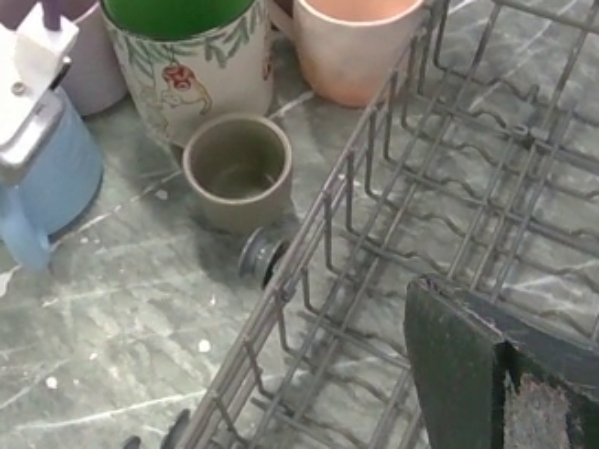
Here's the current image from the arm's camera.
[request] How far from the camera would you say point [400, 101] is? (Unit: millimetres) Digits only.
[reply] 514
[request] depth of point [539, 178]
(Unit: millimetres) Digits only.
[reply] 478
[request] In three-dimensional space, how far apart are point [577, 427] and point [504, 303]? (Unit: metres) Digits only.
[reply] 0.366
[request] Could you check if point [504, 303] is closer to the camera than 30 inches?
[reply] yes
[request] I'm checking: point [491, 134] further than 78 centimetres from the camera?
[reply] no
